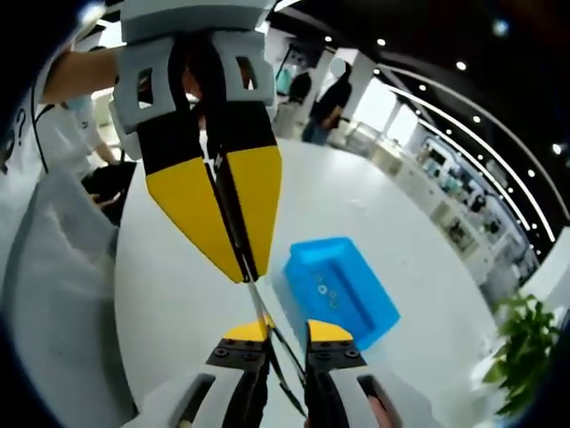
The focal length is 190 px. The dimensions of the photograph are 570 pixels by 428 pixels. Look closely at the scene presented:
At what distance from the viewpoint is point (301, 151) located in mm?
720

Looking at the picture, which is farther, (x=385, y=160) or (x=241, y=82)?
(x=385, y=160)

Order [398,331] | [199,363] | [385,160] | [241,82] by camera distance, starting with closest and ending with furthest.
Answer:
[241,82]
[199,363]
[398,331]
[385,160]

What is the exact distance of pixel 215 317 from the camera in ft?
0.691

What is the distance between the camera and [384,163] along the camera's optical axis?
7.977ft

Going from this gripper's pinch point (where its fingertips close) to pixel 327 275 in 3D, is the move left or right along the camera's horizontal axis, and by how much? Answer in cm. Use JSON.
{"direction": "right", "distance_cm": 6.7}

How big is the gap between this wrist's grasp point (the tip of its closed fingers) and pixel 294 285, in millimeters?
156

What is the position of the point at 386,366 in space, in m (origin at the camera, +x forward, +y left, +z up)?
(0.219, -0.164, -0.227)

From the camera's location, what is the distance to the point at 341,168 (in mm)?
734

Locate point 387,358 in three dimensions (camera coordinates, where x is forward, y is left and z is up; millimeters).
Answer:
(231, -171, -218)

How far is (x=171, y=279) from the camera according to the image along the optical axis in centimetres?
22.1

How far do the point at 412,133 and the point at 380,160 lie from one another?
9.083ft

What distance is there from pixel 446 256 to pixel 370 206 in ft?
1.441

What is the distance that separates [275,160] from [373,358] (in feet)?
1.030

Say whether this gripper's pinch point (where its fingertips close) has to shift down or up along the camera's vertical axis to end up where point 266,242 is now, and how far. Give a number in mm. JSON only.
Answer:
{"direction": "up", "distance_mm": 56}

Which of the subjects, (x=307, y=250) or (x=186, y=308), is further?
(x=307, y=250)

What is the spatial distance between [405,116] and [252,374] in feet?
17.703

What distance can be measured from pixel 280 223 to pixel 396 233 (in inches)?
15.37

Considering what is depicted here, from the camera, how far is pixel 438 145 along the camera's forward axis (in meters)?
3.184

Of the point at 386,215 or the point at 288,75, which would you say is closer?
the point at 386,215

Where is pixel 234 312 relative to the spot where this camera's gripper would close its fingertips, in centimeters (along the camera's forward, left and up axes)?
(10.0, 7.1, -4.8)

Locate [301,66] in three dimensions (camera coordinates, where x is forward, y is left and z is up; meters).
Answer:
(1.364, -0.150, 1.604)

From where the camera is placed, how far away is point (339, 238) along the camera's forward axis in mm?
314

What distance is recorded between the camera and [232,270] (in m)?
0.077

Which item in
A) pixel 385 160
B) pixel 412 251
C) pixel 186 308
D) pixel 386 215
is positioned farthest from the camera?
pixel 385 160

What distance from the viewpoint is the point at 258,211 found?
0.253ft

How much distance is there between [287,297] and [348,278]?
0.125m
